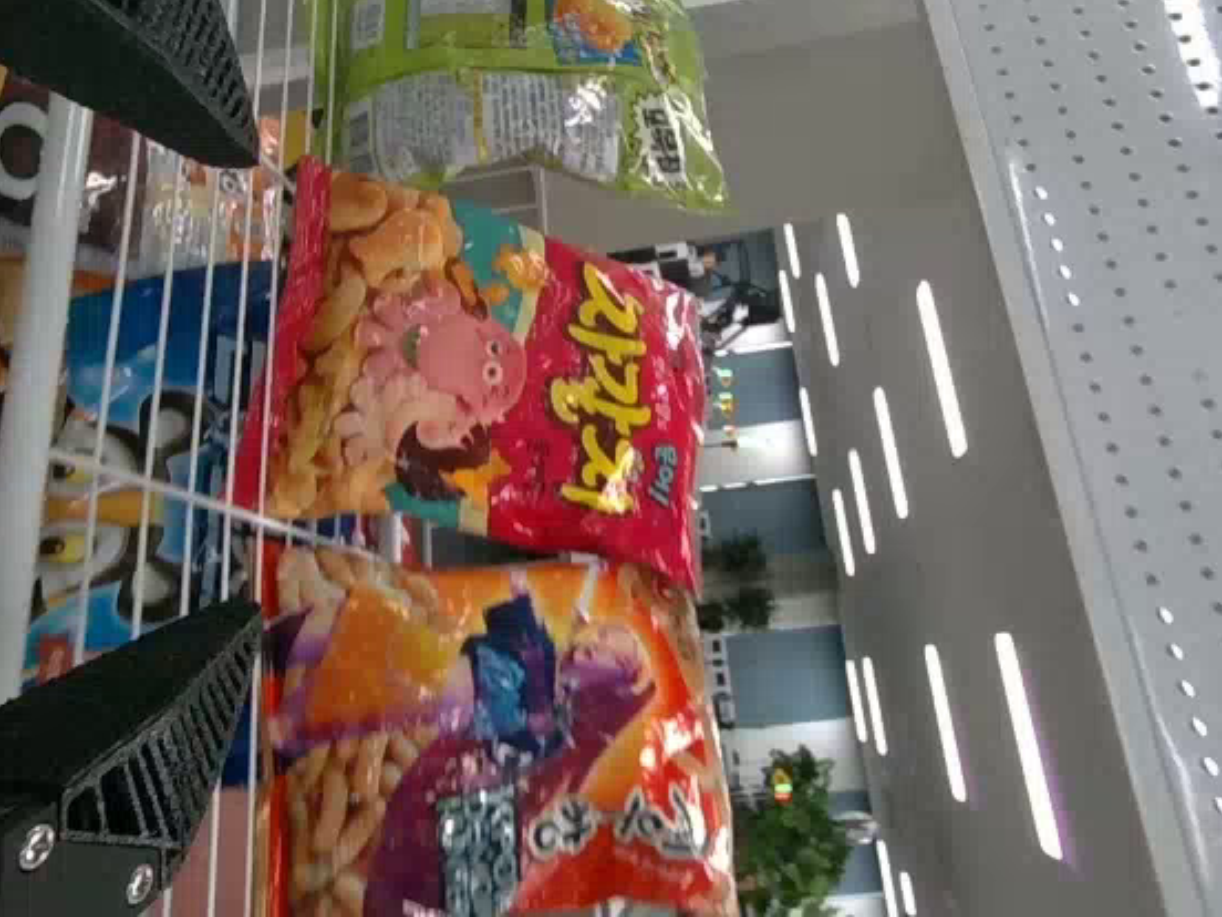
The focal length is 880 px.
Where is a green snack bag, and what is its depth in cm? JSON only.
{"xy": [565, 74], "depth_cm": 45.4}
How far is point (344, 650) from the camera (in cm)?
34.0
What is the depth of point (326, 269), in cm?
40.1
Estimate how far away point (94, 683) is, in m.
0.118
